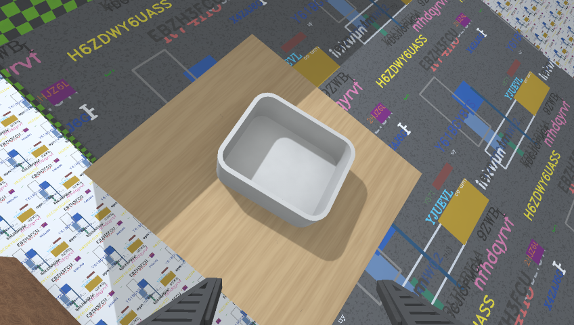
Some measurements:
The distance separating the bin at (285, 160) from the fingertips is 34.5 centimetres.
To line up with the surface at (438, 253), the gripper must shift right.
To aim the arm at the surface at (214, 122), jog it 11.2 centimetres left and 2.9 centimetres up.
